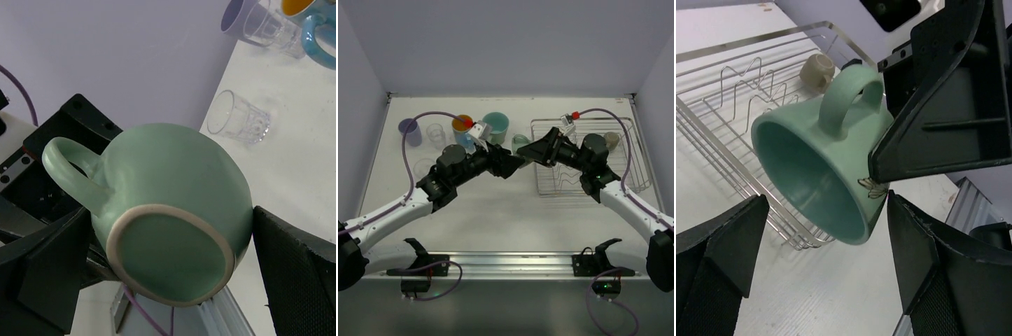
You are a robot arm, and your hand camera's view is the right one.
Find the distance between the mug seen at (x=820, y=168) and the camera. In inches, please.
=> 7.1 inches
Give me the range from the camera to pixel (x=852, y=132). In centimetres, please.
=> 12.3 centimetres
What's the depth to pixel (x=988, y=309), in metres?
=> 0.063 metres
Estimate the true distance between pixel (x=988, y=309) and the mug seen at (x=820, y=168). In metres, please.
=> 0.133 metres
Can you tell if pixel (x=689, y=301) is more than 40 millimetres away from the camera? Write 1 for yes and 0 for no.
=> 1
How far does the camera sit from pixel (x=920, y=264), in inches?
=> 4.0 inches
